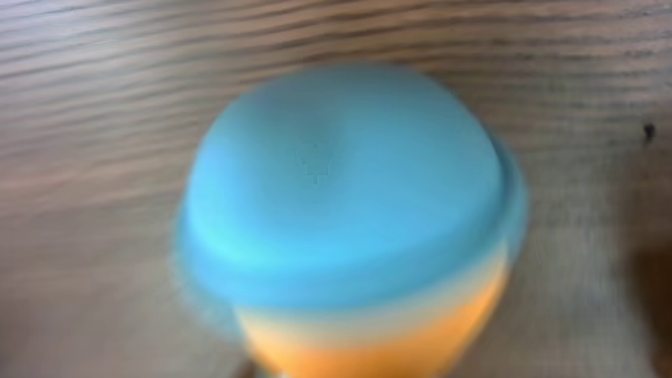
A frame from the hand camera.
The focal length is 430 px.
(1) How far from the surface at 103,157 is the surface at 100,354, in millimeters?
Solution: 76 millimeters
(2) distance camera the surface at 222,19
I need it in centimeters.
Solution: 9.7 centimeters
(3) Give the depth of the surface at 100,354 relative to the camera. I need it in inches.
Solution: 5.9 inches
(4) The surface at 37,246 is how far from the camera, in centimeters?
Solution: 13.1 centimeters
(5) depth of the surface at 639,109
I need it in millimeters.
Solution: 95 millimeters
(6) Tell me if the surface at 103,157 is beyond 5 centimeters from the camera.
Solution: yes
